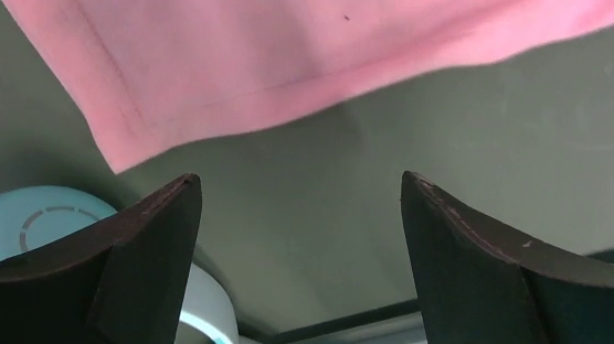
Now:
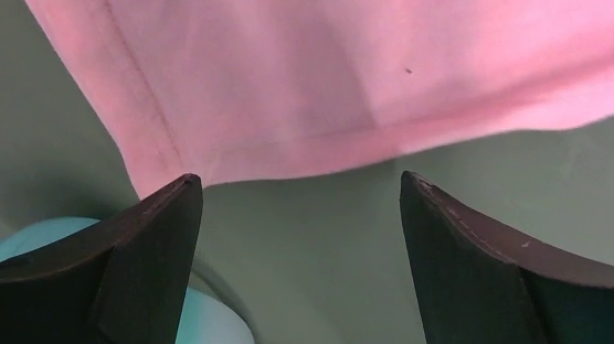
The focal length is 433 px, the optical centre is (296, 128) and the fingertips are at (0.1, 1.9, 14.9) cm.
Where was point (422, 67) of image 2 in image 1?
[358, 13]
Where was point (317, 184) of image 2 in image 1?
[275, 136]
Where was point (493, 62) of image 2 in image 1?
[422, 3]
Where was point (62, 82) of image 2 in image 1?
[23, 49]
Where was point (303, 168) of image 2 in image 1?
[260, 121]
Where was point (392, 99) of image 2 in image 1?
[335, 47]
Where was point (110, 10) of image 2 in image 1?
out of view
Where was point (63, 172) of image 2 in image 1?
[30, 142]
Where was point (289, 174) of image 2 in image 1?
[248, 128]
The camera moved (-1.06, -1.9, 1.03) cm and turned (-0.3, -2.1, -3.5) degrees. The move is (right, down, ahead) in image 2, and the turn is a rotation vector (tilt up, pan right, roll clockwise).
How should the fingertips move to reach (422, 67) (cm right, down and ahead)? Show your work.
Same point in image 1: (358, 13)
Lens distortion: small
Without the rotation = (358, 13) rotated by (0.3, 2.1, 3.5) degrees = (381, 14)
Shift in y = 14 - 67 = -53 px
Pixels from centre = 14 - 128 = -114 px
Depth = (focal length * move down - pixels from centre * move ahead) / shift = (433 * (-1.9) - (-114) * 1.03) / (-53) = (-822.7 - (-117.42)) / (-53) = -705.28 / (-53) = 13.3 cm
Right of the camera = (x - centre x) * depth / focal length = (422 - 296) * 13.3 / 433 = 3.9 cm
Down from the camera = (y - centre y) * depth / focal length = (67 - 128) * 13.3 / 433 = -1.9 cm
From the fingertips = (right, down, depth) - fingertips = (3.9, -1.9, 13.3) - (0.1, 1.9, 14.9) = (3.8, -3.8, -1.6) cm
If I closed now, would that point be between the fingertips? no
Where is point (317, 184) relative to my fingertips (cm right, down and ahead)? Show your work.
Same point in image 1: (275, 136)
Lens distortion: small
Without the rotation = (275, 136) rotated by (0.3, 2.1, 3.5) degrees = (290, 133)
Shift in y = 133 - 184 = -51 px
Pixels from centre = 133 - 128 = 5 px
Depth = (focal length * move down - pixels from centre * move ahead) / shift = (433 * (-1.9) - 5 * 1.03) / (-51) = (-822.7 - 5.15) / (-51) = -827.85 / (-51) = 16.2 cm
Right of the camera = (x - centre x) * depth / focal length = (317 - 296) * 16.2 / 433 = 0.8 cm
Down from the camera = (y - centre y) * depth / focal length = (184 - 128) * 16.2 / 433 = 2.1 cm
From the fingertips = (right, down, depth) - fingertips = (0.8, 2.1, 16.2) - (0.1, 1.9, 14.9) = (0.7, 0.2, 1.3) cm
If I closed now, would that point be between the fingertips? maybe
